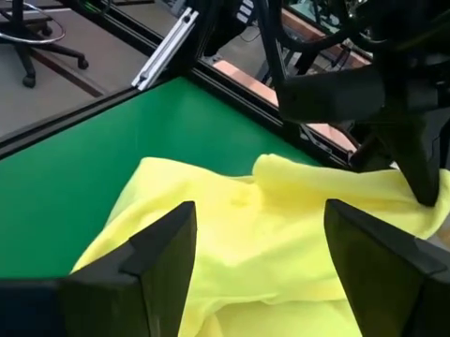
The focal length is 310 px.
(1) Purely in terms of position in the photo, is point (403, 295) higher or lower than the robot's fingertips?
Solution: lower
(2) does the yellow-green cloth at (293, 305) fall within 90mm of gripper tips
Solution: no
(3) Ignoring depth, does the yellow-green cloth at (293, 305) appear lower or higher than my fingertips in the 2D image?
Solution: lower
